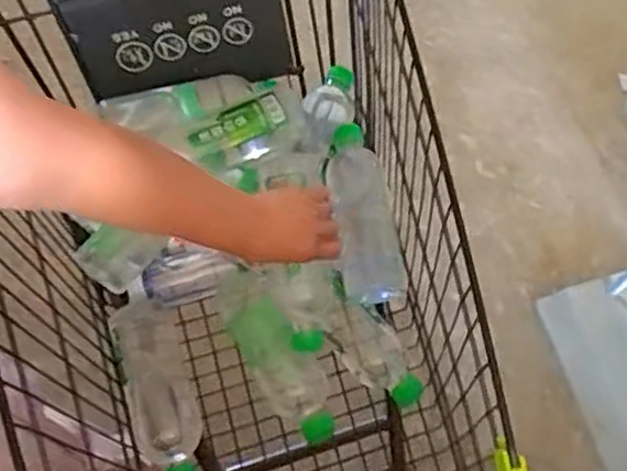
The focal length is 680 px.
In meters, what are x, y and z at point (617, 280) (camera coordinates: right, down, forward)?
(0.526, 0.078, 1.141)

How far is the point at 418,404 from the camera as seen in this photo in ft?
2.343

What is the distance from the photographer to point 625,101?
1300 millimetres

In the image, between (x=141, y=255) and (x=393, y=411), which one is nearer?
(x=393, y=411)

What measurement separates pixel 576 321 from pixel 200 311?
0.685 metres

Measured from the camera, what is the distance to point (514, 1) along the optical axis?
4.810 feet

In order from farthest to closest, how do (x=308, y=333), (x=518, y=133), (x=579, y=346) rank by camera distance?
1. (x=518, y=133)
2. (x=579, y=346)
3. (x=308, y=333)

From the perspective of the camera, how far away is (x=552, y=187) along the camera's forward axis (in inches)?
50.99

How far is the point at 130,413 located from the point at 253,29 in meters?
0.428

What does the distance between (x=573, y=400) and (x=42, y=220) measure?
0.876 meters

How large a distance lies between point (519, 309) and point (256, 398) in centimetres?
63.0

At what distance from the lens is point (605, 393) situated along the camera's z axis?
1104mm

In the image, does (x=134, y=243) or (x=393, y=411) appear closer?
(x=393, y=411)

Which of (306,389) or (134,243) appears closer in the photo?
(306,389)

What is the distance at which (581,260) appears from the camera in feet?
4.009

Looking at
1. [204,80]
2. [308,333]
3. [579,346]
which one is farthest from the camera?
[579,346]

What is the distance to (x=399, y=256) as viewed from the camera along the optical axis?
0.729 metres

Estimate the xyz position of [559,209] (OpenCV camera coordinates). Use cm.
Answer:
(47.5, -5.0, 127.8)

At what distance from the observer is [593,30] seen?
139.6 centimetres

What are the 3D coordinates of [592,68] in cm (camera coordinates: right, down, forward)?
(57.6, -34.4, 135.3)

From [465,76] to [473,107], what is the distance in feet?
0.235

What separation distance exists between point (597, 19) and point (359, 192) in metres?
0.976

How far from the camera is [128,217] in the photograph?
1.477 feet
